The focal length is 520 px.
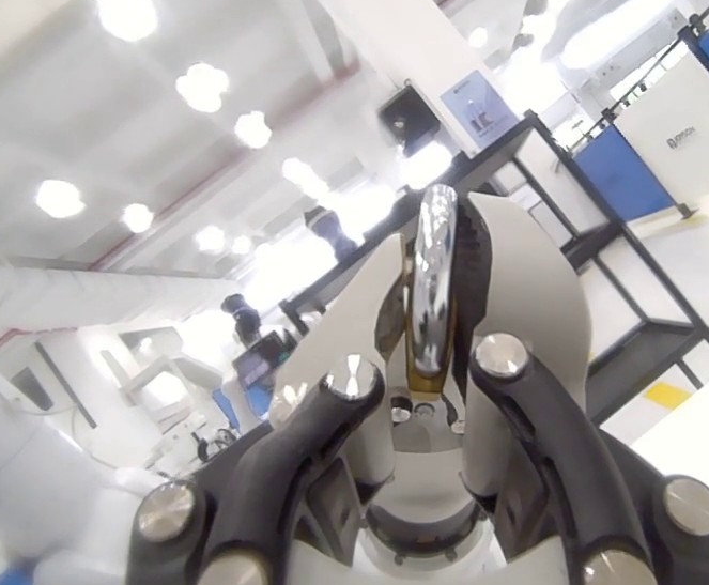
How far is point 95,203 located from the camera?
4860mm

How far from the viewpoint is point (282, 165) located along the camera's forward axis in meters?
5.55

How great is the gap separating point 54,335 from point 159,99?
324.6 centimetres

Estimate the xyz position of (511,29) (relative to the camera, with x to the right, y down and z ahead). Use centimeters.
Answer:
(165.3, -283.9, 515.6)

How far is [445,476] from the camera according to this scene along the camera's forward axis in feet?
0.73

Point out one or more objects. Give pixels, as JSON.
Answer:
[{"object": "silver shackle", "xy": [433, 278]}]

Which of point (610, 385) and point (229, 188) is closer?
point (610, 385)

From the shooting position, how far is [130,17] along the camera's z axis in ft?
10.73

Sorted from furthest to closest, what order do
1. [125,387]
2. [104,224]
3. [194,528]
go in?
[125,387]
[104,224]
[194,528]

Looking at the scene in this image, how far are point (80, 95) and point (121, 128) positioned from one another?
1.667ft

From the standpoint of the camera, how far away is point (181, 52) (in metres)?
3.81

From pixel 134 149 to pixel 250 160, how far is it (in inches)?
47.18

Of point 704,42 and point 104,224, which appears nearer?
point 704,42

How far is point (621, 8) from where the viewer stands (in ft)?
15.64

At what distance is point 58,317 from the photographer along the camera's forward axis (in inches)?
210.67

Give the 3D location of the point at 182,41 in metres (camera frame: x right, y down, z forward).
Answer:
(-1.236, -1.781, 3.721)

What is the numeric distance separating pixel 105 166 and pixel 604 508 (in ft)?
16.41

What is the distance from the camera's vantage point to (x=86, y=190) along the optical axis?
4.63 metres
